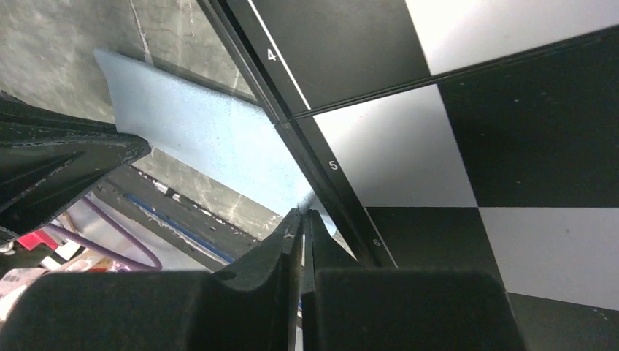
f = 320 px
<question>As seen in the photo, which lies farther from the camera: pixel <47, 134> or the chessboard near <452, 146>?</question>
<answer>pixel <47, 134></answer>
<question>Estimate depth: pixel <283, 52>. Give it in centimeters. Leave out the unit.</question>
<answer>8.2</answer>
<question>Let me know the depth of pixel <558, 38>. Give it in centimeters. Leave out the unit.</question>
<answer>5.1</answer>
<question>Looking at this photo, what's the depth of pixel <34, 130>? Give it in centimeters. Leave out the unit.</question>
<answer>15.0</answer>
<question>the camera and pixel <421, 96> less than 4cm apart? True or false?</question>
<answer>False</answer>
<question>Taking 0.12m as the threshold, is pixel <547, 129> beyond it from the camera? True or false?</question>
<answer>False</answer>
